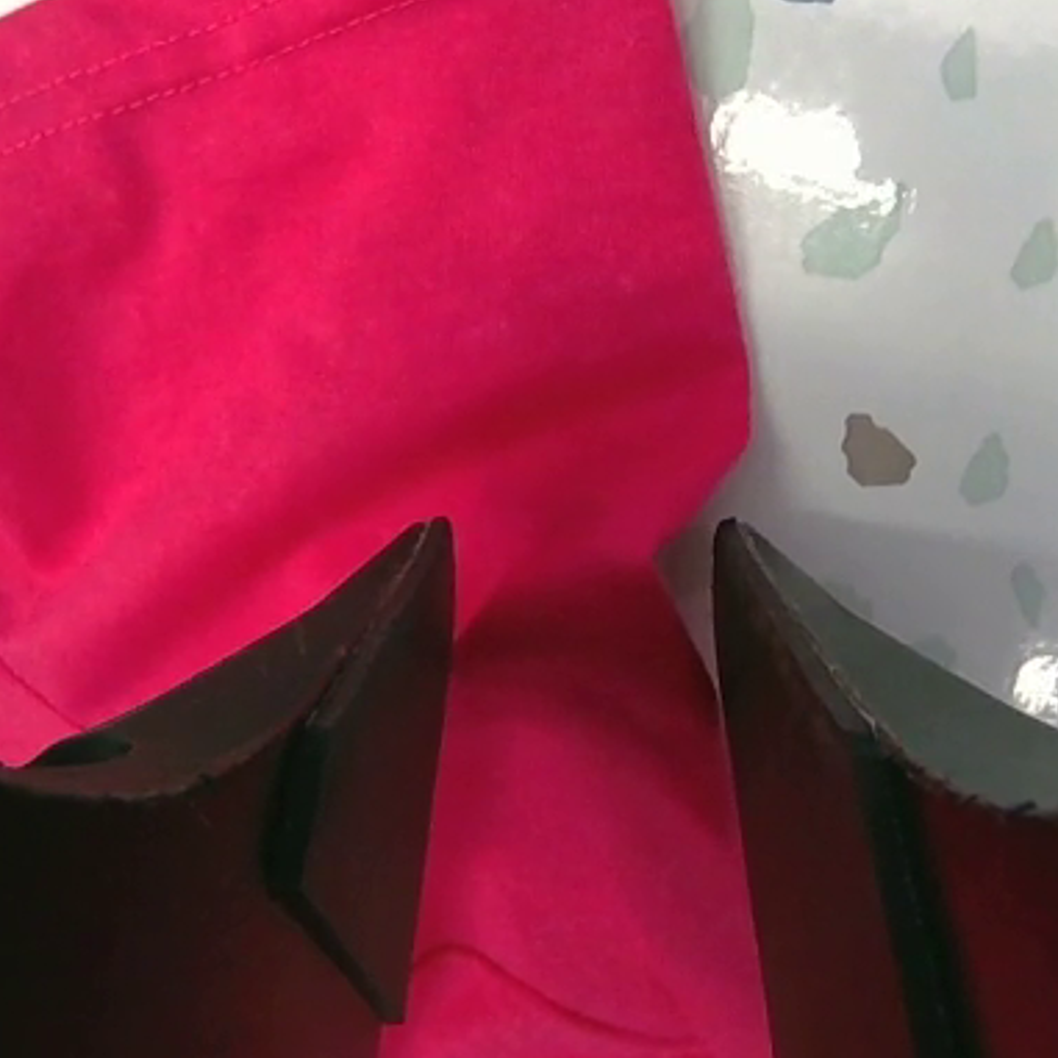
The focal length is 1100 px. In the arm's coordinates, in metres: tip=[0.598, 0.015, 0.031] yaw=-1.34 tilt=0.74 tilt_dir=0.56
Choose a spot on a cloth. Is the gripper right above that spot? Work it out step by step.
Cloth: pixel (301, 240)
Where the gripper would land: (599, 530)
Error right in the image ~ -0.046 m
Error up in the image ~ 0.041 m
Image right, in the arm's axes = (cos(yaw), sin(yaw)) = (cos(-1.34), sin(-1.34)) = (0.229, -0.973)
Image up, in the arm's axes = (-sin(yaw), cos(yaw)) = (0.973, 0.229)
Move = error right * image right + error up * image up = -0.046 * (0.229, -0.973) + 0.041 * (0.973, 0.229) = (0.029, 0.054) m
Goal = tip + move = (0.598, 0.015) + (0.029, 0.054) = (0.627, 0.069) m
Distance to move = sqrt(0.029**2 + 0.054**2) = 0.061 m
Lined up (within 0.02 m)? 0.061 >= 0.02, so no
